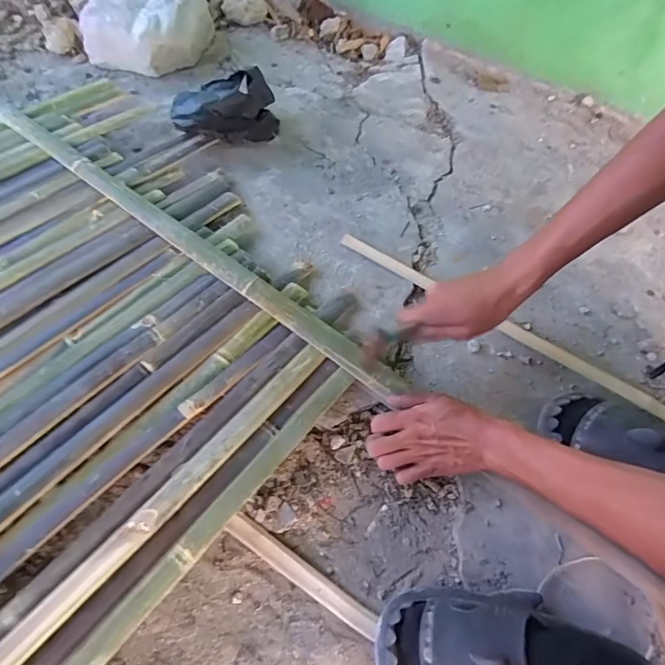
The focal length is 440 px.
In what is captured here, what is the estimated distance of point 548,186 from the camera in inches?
31.54

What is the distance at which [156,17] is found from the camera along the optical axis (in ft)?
3.181

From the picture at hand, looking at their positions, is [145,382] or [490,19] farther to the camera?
[490,19]

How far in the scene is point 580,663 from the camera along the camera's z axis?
1.330 feet

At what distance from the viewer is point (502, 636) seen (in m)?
0.409

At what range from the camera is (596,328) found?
67.4cm

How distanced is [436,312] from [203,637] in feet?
1.445

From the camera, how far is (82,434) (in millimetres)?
496

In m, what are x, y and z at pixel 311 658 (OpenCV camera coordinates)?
(-0.023, 0.342, 0.450)

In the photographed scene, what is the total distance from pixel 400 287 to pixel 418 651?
46.1 cm

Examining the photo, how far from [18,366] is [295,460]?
37.0 cm

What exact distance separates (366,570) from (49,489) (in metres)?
0.363

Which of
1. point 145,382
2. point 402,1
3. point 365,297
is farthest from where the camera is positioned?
point 402,1

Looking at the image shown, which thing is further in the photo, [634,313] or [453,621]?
[634,313]

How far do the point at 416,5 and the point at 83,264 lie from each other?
98.2 centimetres

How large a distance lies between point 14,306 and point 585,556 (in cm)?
78.7

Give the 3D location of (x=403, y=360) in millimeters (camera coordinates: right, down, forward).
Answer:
(101, 41, 626)

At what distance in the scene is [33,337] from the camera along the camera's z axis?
22.45 inches

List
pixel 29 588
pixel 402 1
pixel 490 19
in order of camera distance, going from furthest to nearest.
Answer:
pixel 402 1 → pixel 490 19 → pixel 29 588

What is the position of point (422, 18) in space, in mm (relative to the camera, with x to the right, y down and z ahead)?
(213, -743, 1060)

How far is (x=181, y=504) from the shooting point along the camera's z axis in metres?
0.466

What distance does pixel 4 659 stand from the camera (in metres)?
0.383

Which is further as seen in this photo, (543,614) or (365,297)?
(365,297)
